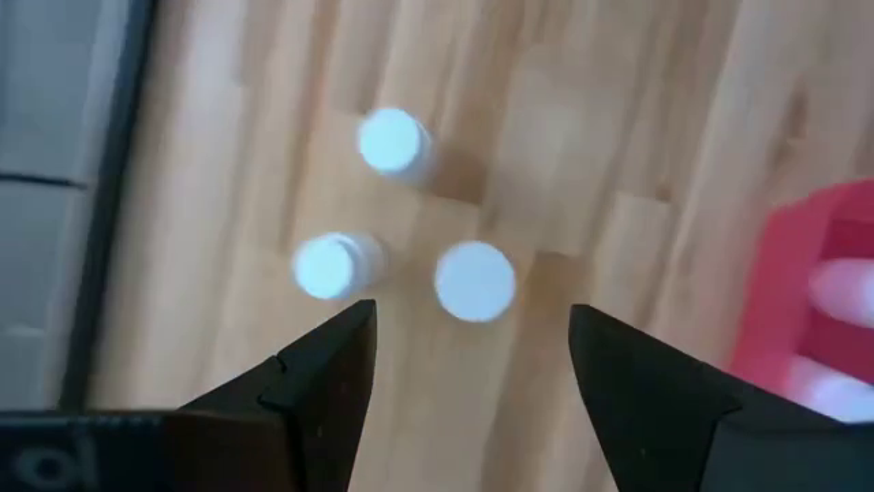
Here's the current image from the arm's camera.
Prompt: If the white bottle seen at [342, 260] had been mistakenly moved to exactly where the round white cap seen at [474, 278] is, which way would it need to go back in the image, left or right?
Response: left

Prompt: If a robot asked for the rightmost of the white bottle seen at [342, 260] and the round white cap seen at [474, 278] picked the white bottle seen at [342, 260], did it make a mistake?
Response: yes

